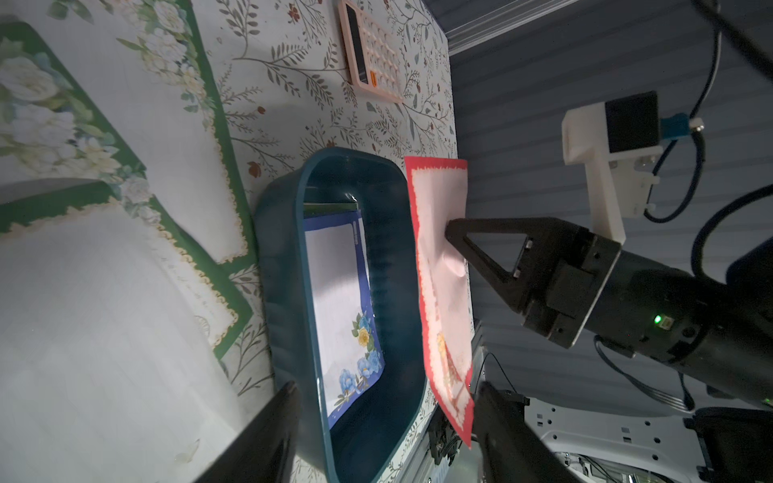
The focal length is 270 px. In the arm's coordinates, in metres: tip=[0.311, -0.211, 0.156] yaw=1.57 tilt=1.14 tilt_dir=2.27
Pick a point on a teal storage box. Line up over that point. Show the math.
Teal storage box: pixel (280, 267)
Where the gripper would land: (193, 350)
Gap right in the image ~ 0.031 m
Gap up in the image ~ 0.047 m
Image right, in the arm's axes = (cos(yaw), sin(yaw)) = (cos(1.57), sin(1.57)) = (0.001, 1.000)
Image up, in the arm's axes = (-sin(yaw), cos(yaw)) = (-1.000, 0.001)
Move = gap right * image right + gap up * image up = 0.031 * (0.001, 1.000) + 0.047 * (-1.000, 0.001) = (-0.047, 0.031) m
Target = tip + move = (0.311, -0.211) + (-0.047, 0.031) = (0.264, -0.180) m
Distance to move = sqrt((-0.047)**2 + 0.031**2) = 0.056 m
Lined up before the move (within 0.02 m)? 0.056 >= 0.02, so no
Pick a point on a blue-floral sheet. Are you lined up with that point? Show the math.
Blue-floral sheet: pixel (334, 292)
Where the gripper would land: (193, 350)
Gap right in the image ~ 0.110 m
Gap up in the image ~ 0.030 m
Image right, in the arm's axes = (cos(yaw), sin(yaw)) = (cos(1.57), sin(1.57)) = (0.001, 1.000)
Image up, in the arm's axes = (-sin(yaw), cos(yaw)) = (-1.000, 0.001)
Move = gap right * image right + gap up * image up = 0.110 * (0.001, 1.000) + 0.030 * (-1.000, 0.001) = (-0.030, 0.110) m
Target = tip + move = (0.311, -0.211) + (-0.030, 0.110) = (0.281, -0.101) m
Distance to move = sqrt((-0.030)**2 + 0.110**2) = 0.114 m
Lined up (within 0.02 m)? 0.114 >= 0.02, so no
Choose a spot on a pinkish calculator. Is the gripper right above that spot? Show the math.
Pinkish calculator: pixel (371, 54)
Where the gripper would land: (193, 350)
Gap right in the image ~ 0.158 m
Gap up in the image ~ 0.297 m
Image right, in the arm's axes = (cos(yaw), sin(yaw)) = (cos(1.57), sin(1.57)) = (0.001, 1.000)
Image up, in the arm's axes = (-sin(yaw), cos(yaw)) = (-1.000, 0.001)
Move = gap right * image right + gap up * image up = 0.158 * (0.001, 1.000) + 0.297 * (-1.000, 0.001) = (-0.297, 0.158) m
Target = tip + move = (0.311, -0.211) + (-0.297, 0.158) = (0.014, -0.053) m
Distance to move = sqrt((-0.297)**2 + 0.158**2) = 0.336 m
Lined up (within 0.02 m)? 0.336 >= 0.02, so no
